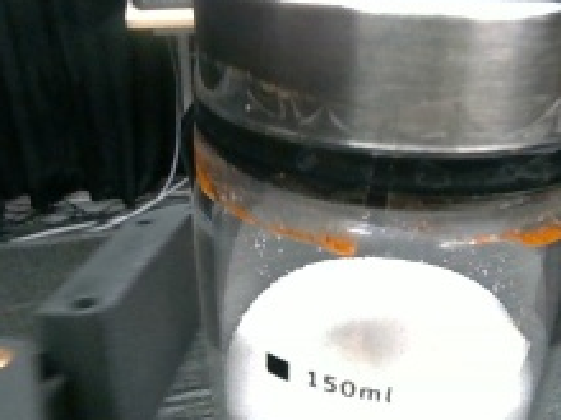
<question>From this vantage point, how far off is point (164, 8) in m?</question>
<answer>1.50 metres</answer>
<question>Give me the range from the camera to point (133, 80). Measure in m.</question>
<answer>2.12 metres</answer>
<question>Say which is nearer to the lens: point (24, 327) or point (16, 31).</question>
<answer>point (24, 327)</answer>
